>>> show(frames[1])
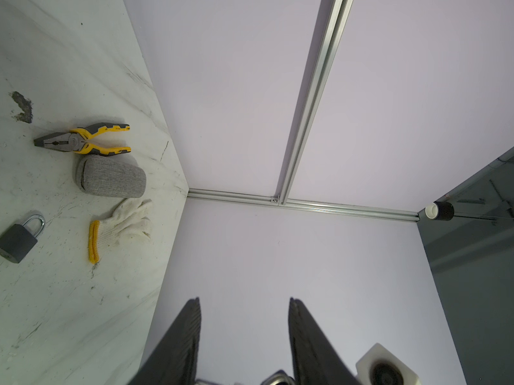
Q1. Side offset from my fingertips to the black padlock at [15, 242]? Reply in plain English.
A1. The left-right offset of the black padlock at [15, 242] with respect to the end effector is 0.25 metres to the left.

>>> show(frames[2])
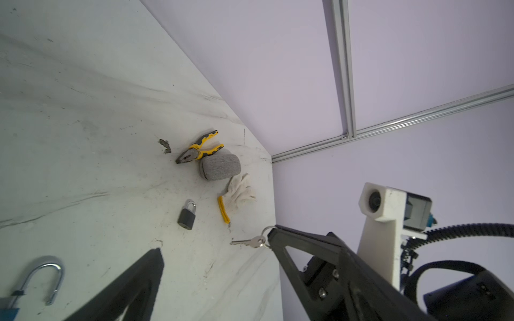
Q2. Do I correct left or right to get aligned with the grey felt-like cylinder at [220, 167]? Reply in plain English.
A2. To bring the tool in line with the grey felt-like cylinder at [220, 167], nudge it left.

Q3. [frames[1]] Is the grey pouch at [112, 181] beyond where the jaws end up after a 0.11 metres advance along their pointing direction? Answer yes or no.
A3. yes

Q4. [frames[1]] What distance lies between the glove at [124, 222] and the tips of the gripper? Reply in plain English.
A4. From the fingertips, the distance to the glove at [124, 222] comes to 0.43 metres.

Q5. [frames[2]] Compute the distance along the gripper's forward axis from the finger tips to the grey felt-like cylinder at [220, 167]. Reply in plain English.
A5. In the gripper's forward direction, the gap from the tips to the grey felt-like cylinder at [220, 167] measures 0.33 metres.

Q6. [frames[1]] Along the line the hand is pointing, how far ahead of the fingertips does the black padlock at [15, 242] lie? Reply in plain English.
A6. The gripper's remaining advance to be level with the black padlock at [15, 242] is 0.13 metres.

